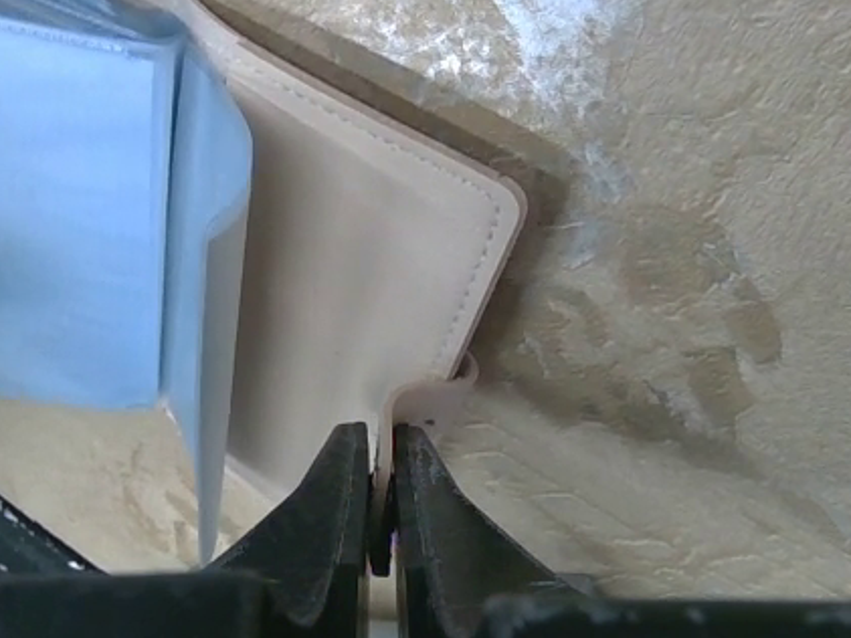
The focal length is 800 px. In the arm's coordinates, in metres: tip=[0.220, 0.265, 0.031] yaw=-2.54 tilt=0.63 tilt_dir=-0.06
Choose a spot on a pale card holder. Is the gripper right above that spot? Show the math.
Pale card holder: at (67, 112)
Spot straight below the gripper: (436, 389)
Gap right in the image ≈ -0.061 m
Gap up in the image ≈ 0.056 m
Image right, in the arm's axes = (cos(yaw), sin(yaw)) = (cos(-2.54), sin(-2.54)) = (-0.824, -0.566)
Image up, in the arm's axes = (-sin(yaw), cos(yaw)) = (0.566, -0.824)
Move = gap right * image right + gap up * image up = -0.061 * (-0.824, -0.566) + 0.056 * (0.566, -0.824) = (0.082, -0.012) m
Goal = tip + move = (0.220, 0.265) + (0.082, -0.012) = (0.302, 0.253) m
Distance to move = sqrt(0.082^2 + (-0.012)^2) = 0.083 m
Lined up (within 0.02 m)? 0.083 >= 0.02, so no
